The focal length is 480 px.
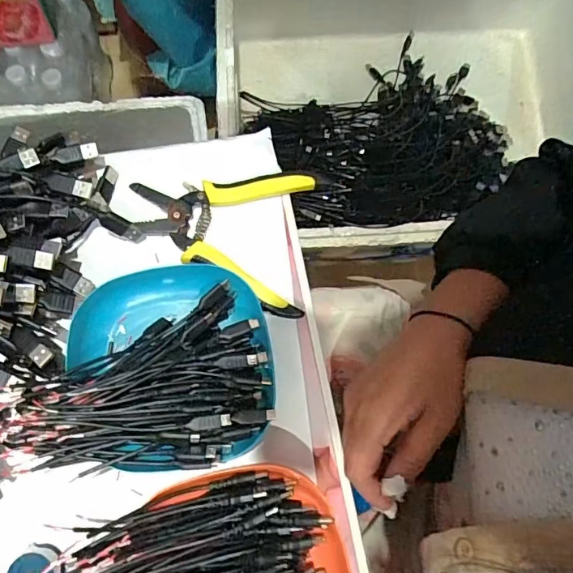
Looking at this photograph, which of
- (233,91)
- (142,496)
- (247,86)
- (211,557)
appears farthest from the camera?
(247,86)

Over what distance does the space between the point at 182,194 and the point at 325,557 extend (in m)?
0.286

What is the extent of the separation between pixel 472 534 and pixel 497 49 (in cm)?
88.1

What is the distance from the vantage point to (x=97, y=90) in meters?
0.965

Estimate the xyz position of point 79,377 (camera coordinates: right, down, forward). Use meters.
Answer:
(-0.144, 0.063, 0.313)

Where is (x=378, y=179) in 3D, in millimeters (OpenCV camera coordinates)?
(123, -150, 684)

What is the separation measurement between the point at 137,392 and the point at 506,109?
0.830m

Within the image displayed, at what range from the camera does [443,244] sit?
41.8cm

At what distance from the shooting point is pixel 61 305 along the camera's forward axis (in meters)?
0.332

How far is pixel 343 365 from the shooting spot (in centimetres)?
40.1

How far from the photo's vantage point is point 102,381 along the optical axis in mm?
313

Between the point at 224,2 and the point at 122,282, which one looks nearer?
the point at 122,282

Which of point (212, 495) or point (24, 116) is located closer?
point (212, 495)

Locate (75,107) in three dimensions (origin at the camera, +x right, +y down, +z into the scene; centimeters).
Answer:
(-32.4, -27.5, 68.7)

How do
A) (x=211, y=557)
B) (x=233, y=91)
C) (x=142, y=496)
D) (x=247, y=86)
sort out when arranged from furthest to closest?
(x=247, y=86) > (x=233, y=91) > (x=142, y=496) > (x=211, y=557)

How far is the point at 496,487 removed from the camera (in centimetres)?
28.6

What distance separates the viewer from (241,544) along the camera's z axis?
0.301 m

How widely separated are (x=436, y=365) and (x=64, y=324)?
272 mm

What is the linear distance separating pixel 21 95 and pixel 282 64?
0.442 m

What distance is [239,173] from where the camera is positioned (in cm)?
38.9

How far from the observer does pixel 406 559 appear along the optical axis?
410mm

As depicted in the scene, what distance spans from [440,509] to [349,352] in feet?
0.519
